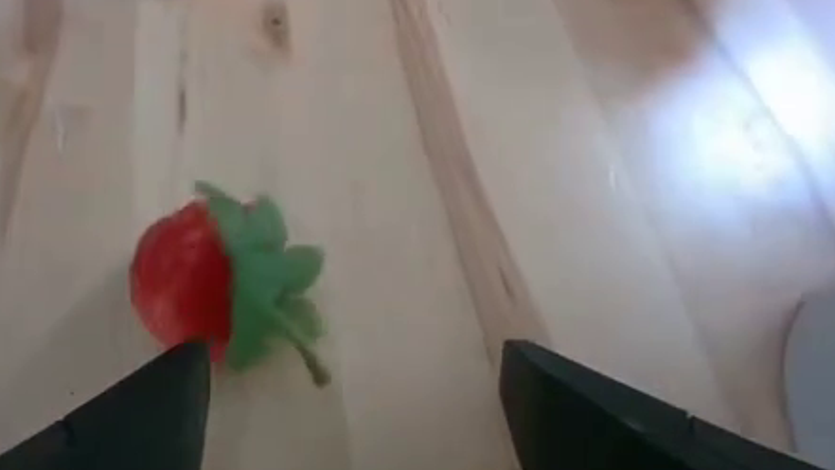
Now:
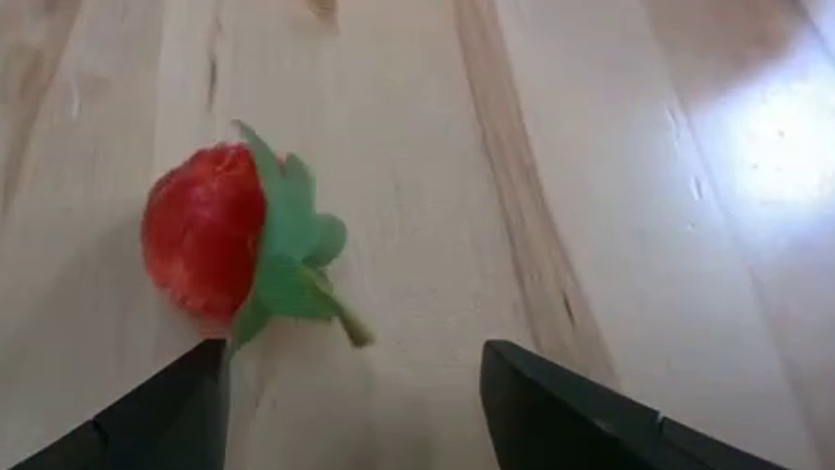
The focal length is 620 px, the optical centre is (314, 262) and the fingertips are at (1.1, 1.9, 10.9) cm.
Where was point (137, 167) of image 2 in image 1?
[120, 192]
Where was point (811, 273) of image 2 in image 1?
[716, 248]
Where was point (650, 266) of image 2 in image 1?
[577, 247]
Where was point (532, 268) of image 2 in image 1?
[474, 254]
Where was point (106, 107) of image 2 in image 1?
[88, 136]
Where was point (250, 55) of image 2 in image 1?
[215, 83]
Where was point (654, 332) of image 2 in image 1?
[583, 303]
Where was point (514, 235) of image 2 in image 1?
[456, 227]
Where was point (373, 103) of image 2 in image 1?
[329, 121]
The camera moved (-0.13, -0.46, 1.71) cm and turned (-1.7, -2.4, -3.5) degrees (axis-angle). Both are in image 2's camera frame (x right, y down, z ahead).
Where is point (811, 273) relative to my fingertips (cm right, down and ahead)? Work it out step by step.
Match in image 1: (716, 248)
Lens distortion: small
Corrected for the turn = (716, 248) rotated by (1.7, 2.4, 3.5) degrees = (755, 255)
Disparity in x = 755 - 811 = -56 px
Pixels from centre = 755 - 314 = 441 px
Depth = (focal length · move right - pixels from centre · move ahead) / disparity = (620 · (-0.13) - 441 · 1.71) / (-56) = (-80.6 - 754.11) / (-56) = -834.71 / (-56) = 14.9 cm
Right of the camera ≈ 12.1 cm
Down from the camera ≈ 0.3 cm
From the fingertips = (right, down, depth) - fingertips = (12.1, 0.3, 14.9) - (1.1, 1.9, 10.9) = (11.0, -1.6, 4.0) cm
Is that point where the fingertips would close? no
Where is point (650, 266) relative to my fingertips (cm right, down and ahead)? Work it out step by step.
Match in image 1: (577, 247)
Lens distortion: small
Corrected for the turn = (577, 247) rotated by (1.7, 2.4, 3.5) degrees = (609, 245)
Disparity in x = 609 - 650 = -41 px
Pixels from centre = 609 - 314 = 295 px
Depth = (focal length · move right - pixels from centre · move ahead) / disparity = (620 · (-0.13) - 295 · 1.71) / (-41) = (-80.6 - 504.45) / (-41) = -585.05 / (-41) = 14.3 cm
Right of the camera = (x - centre x) · depth / focal length = (650 - 314) · 14.3 / 620 = 7.7 cm
Down from the camera = (y - centre y) · depth / focal length = (266 - 262) · 14.3 / 620 = 0.1 cm
From the fingertips = (right, down, depth) - fingertips = (7.7, 0.1, 14.3) - (1.1, 1.9, 10.9) = (6.6, -1.8, 3.4) cm
Is that point where the fingertips would close? no
